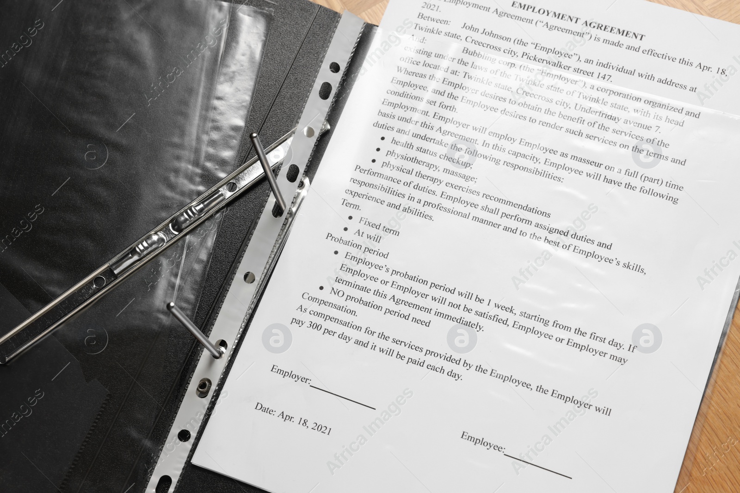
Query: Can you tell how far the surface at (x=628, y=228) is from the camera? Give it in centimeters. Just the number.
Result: 31.9
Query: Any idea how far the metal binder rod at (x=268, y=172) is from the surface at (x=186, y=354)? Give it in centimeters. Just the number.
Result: 10.0
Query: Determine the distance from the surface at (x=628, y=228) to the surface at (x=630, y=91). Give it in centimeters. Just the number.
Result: 7.5
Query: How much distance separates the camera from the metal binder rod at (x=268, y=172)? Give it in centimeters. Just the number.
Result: 31.7
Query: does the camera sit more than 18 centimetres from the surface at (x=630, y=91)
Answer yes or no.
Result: yes
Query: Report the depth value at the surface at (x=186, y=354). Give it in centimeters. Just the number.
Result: 32.0
